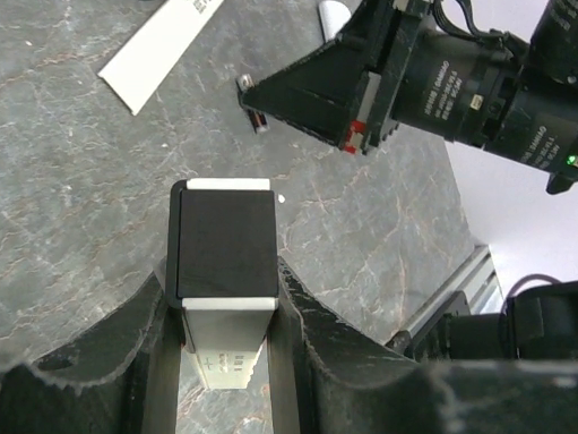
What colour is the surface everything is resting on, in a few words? Grey with lighter veins
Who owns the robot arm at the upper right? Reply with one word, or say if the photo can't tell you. Unknown
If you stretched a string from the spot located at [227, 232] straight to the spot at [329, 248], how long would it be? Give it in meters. ~0.309 m
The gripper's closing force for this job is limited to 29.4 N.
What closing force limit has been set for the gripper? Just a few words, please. 29.4 N
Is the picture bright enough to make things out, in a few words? Yes, bright enough
